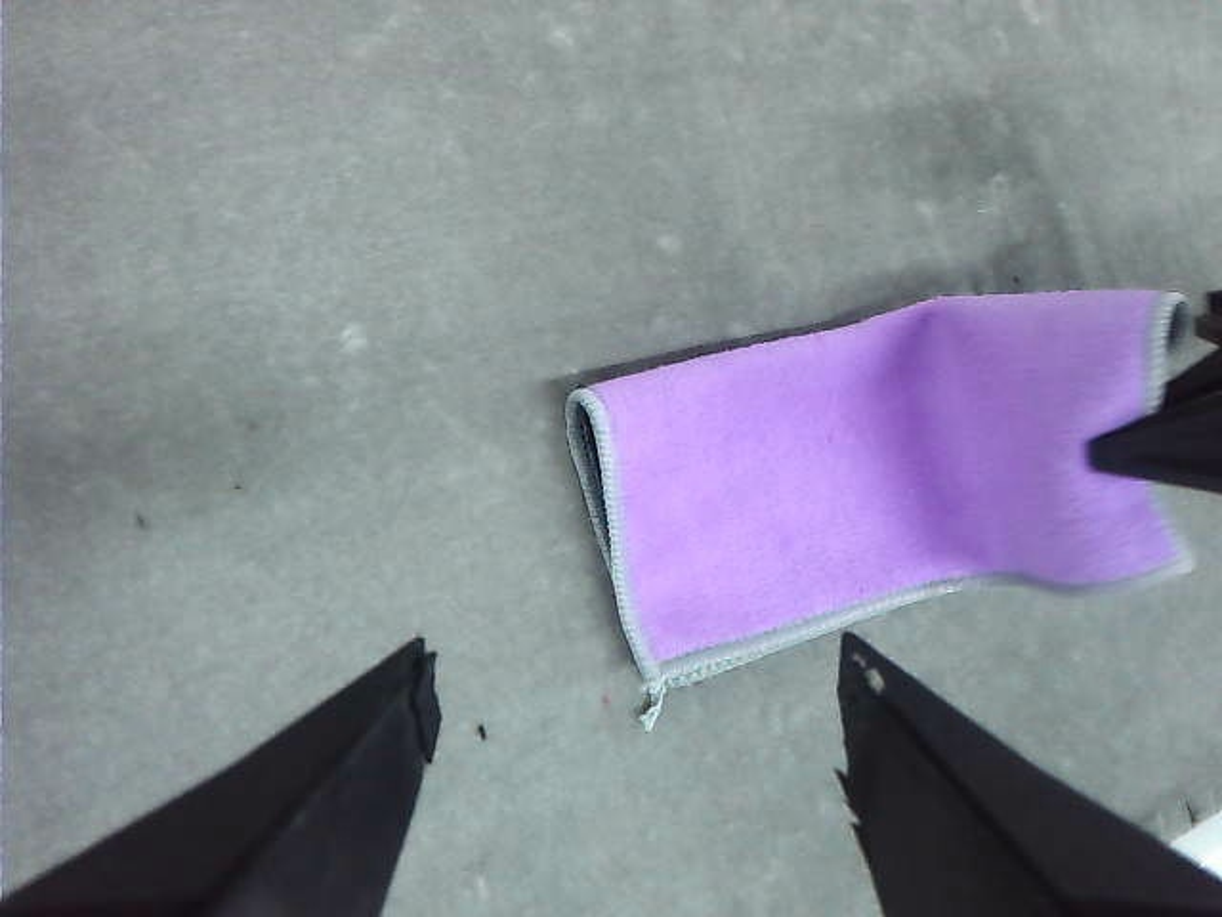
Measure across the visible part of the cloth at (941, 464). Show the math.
Actual size ~ 17.9 cm
Edges: (606, 558), (1157, 404)
Size in the image = sqrt((1157 - 606)**2 + (558 - 404)**2) = 572 px
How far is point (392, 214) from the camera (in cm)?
30.9
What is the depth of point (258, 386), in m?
0.28
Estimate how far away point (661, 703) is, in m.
0.31
